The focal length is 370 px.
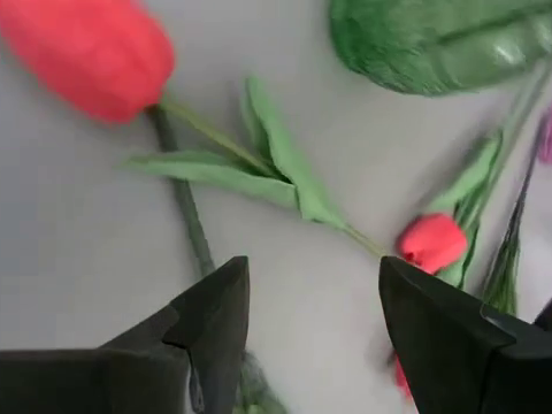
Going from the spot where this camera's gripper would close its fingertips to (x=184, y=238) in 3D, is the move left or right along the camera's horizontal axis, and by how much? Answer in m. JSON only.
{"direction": "left", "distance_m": 0.052}

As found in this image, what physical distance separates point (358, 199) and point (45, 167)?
167 millimetres

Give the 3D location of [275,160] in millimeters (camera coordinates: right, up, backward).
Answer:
(0, 20, -160)

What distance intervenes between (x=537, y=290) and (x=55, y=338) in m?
0.564

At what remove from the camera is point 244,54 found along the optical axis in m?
0.163

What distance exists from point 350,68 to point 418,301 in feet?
0.487

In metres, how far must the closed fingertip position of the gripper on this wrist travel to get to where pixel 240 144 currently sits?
0.085

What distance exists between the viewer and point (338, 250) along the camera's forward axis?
23.3 cm

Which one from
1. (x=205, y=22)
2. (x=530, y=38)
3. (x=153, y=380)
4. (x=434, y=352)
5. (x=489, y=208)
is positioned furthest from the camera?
(x=489, y=208)

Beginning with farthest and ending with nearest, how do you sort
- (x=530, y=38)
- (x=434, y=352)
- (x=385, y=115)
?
(x=385, y=115) → (x=530, y=38) → (x=434, y=352)

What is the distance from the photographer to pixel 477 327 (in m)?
0.064

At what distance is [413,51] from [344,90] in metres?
0.064

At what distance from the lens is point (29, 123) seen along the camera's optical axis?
0.399 ft

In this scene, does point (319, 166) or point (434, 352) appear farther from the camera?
point (319, 166)

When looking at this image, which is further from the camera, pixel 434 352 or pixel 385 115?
pixel 385 115

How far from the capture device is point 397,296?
0.092 m

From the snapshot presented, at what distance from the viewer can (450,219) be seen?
0.842 feet

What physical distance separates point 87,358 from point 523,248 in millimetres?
494

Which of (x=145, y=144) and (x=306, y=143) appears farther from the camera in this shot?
(x=306, y=143)

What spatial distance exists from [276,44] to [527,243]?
0.405m

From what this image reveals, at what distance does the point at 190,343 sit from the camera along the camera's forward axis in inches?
2.38

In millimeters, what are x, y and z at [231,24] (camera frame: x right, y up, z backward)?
(-19, 76, -156)

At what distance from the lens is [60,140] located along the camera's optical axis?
128 millimetres

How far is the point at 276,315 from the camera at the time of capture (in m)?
0.215

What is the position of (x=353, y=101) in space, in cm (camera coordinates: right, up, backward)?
(4.4, 5.9, -20.9)

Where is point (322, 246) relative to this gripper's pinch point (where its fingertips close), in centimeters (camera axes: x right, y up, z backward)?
(1.6, -0.4, -11.4)

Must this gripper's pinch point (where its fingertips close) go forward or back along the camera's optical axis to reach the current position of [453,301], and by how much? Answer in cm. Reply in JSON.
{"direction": "back", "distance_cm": 3.4}
